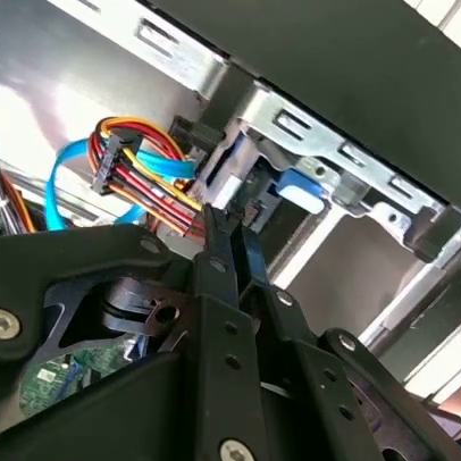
Q1. To grasp the blue carrier seen at (296, 189), what opening width is needed in mm? Use a full sentence.
A1. The blue carrier seen at (296, 189) is approximately 10 millimeters in width.

Q2. The blue carrier seen at (296, 189) — how long is it in mm? Use a full sentence.
A2. The longest side of the blue carrier seen at (296, 189) is approximately 18 millimeters.

Q3. Can you tell how far the blue carrier seen at (296, 189) is from the camera in mm? Use a full sentence.
A3. The distance between the lens and the blue carrier seen at (296, 189) is 155 millimeters.

